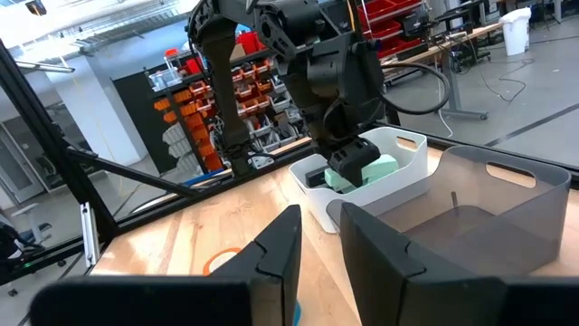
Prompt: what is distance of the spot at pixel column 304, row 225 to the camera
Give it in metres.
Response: 0.478 m

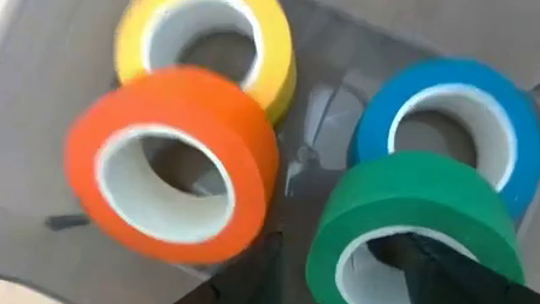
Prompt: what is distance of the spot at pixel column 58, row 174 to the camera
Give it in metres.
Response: 0.164 m

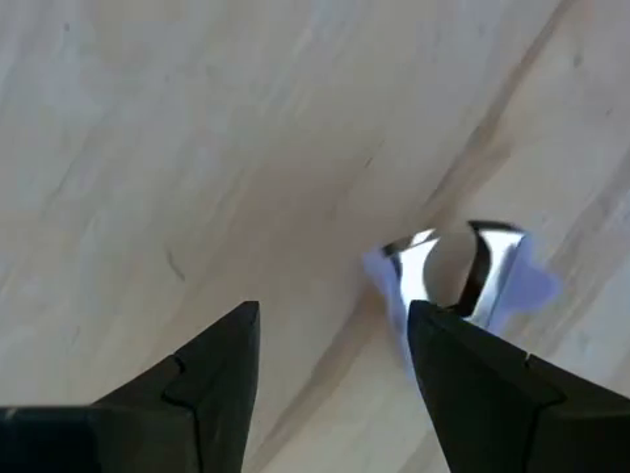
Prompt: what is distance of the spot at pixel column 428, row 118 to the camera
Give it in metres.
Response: 0.126 m

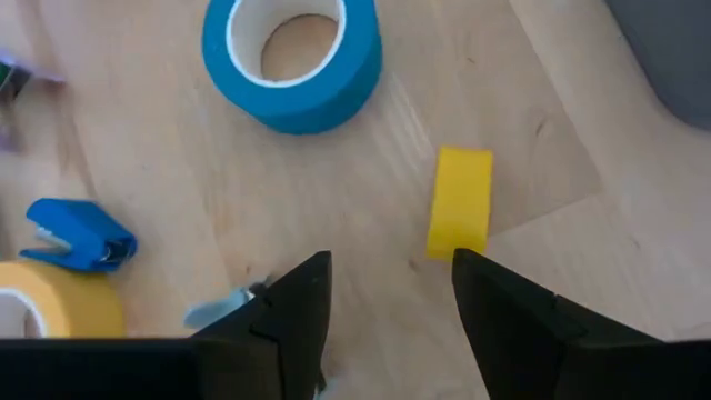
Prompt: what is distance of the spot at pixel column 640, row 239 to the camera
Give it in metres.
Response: 0.117 m

